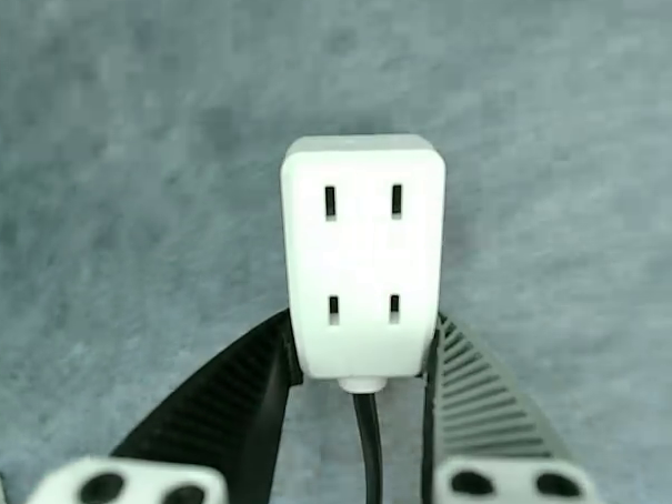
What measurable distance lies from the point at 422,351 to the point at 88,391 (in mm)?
99

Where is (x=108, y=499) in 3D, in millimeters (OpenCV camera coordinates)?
(-33, 36, 74)

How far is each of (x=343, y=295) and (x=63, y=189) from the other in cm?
7.1

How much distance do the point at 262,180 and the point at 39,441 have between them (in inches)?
4.52

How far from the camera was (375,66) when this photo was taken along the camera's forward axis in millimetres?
102

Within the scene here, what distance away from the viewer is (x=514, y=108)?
0.343ft

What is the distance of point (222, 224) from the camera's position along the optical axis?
0.120 meters

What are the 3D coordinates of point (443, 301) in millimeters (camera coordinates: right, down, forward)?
(27, 12, 127)

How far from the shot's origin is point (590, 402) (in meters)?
0.140

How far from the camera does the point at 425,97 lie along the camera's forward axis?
104 millimetres

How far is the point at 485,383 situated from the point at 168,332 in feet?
0.273

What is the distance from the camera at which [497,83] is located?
0.102 meters

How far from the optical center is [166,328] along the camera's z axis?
0.135 meters

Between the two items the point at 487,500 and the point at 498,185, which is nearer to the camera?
the point at 487,500

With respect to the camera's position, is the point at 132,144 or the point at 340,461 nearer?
the point at 132,144

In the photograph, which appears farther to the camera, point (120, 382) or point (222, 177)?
point (120, 382)

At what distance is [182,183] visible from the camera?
116 mm

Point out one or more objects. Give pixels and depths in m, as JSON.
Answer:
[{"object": "outlet block", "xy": [363, 250], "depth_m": 0.100}]
